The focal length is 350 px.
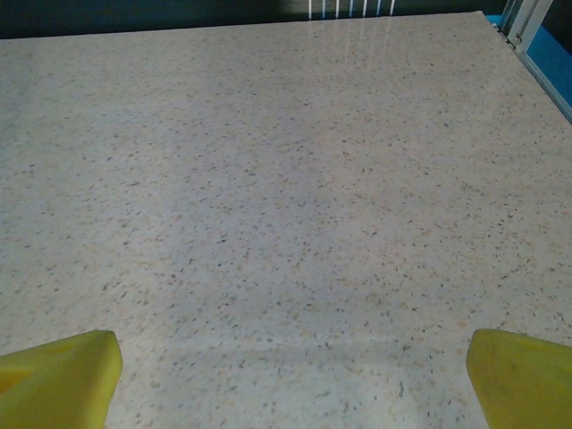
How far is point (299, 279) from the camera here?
0.240 metres

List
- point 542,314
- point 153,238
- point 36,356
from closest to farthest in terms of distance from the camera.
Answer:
1. point 36,356
2. point 542,314
3. point 153,238

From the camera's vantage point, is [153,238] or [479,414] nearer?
[479,414]

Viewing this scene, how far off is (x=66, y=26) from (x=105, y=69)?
0.453 ft

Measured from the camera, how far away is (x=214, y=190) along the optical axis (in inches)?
11.48

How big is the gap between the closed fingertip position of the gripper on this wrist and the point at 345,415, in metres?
0.125

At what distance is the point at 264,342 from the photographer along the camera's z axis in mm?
215

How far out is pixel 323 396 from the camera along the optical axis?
196mm

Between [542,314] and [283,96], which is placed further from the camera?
[283,96]

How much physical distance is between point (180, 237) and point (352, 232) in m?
0.130

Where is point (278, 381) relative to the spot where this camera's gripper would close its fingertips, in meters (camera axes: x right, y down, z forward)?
(-0.007, 0.060, 0.108)

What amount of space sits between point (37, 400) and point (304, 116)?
316 millimetres

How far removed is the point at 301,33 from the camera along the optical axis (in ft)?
1.468

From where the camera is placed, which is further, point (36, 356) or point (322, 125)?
point (322, 125)

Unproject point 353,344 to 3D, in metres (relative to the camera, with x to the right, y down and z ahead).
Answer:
(0.040, 0.077, 0.212)

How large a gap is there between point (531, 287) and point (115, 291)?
0.280 metres

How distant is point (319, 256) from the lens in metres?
0.250

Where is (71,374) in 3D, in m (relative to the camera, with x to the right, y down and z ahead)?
(-0.047, 0.034, 0.076)

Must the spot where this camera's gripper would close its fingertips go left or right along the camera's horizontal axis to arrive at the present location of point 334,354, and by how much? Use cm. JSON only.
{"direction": "right", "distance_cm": 2.7}

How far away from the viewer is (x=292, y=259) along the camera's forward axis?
0.818 feet

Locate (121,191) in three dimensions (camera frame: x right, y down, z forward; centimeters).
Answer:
(-14.1, -2.2, 29.6)

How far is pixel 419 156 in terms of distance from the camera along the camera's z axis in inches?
12.02

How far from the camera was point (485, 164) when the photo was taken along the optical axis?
0.297m

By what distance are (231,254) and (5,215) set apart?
196 mm

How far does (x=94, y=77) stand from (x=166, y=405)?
378mm

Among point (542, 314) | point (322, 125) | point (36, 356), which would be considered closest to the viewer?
point (36, 356)

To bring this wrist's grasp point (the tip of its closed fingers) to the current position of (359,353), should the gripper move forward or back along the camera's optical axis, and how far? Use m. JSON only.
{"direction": "forward", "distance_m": 0.116}
